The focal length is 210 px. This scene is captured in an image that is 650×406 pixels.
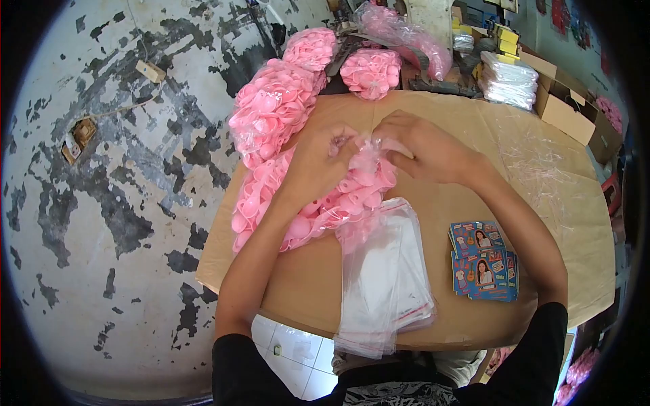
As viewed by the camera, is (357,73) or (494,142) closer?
(494,142)

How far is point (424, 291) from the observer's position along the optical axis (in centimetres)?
23.2

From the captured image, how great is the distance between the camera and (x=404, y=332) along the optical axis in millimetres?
219

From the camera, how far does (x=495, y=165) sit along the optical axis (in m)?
0.306

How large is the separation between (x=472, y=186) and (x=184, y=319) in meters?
1.294

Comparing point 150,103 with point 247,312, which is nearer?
point 247,312

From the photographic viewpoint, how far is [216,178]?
3.303ft

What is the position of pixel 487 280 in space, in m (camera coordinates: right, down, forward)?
(0.235, 0.114, 0.205)

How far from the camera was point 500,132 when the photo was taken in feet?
1.121

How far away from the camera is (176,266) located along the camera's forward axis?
784mm

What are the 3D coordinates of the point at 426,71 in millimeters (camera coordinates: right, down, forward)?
(324, -394, 491)

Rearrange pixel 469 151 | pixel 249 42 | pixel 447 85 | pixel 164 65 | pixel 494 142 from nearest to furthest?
1. pixel 469 151
2. pixel 494 142
3. pixel 447 85
4. pixel 164 65
5. pixel 249 42

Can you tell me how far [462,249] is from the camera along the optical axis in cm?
24.4

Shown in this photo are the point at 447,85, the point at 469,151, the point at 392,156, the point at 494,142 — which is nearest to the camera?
the point at 469,151

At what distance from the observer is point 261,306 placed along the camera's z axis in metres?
0.311

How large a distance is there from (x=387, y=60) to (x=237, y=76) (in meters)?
0.929

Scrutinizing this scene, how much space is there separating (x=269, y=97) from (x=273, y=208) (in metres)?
0.257

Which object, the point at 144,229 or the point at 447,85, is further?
the point at 144,229

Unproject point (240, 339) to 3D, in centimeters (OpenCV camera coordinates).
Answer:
(-12.5, 21.9, 25.4)

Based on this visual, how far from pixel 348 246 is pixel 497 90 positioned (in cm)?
63.1

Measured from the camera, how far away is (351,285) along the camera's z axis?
0.924 feet

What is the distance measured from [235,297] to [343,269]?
0.561 feet

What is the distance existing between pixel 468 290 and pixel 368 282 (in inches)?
5.84
